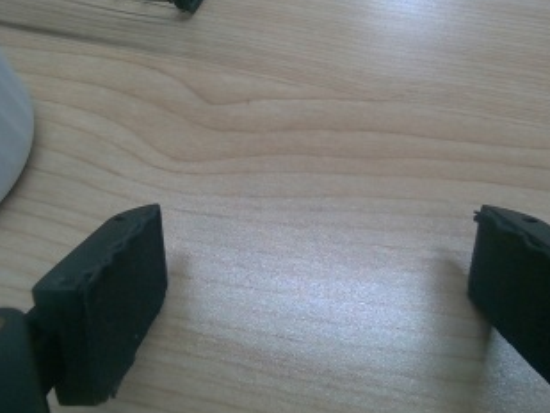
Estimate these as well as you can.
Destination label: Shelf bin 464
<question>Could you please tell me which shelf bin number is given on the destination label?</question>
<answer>The destination label gives shelf bin 464.</answer>
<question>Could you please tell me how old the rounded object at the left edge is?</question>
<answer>I'm sorry, but I can't tell the age of that object from the photo.</answer>
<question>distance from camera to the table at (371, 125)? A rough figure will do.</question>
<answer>13 centimetres</answer>
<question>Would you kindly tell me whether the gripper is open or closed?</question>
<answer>The gripper is open, with a wide gap between its two fingers.</answer>
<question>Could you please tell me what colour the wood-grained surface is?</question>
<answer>The wood-grained surface is a light brown or beige colour.</answer>
